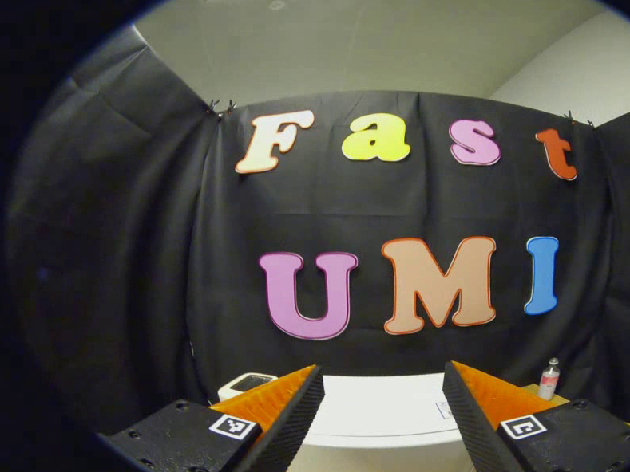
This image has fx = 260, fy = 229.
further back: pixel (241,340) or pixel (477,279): pixel (241,340)
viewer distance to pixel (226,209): 840 mm
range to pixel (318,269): 717 mm
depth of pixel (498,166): 677 mm
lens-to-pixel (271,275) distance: 741 mm
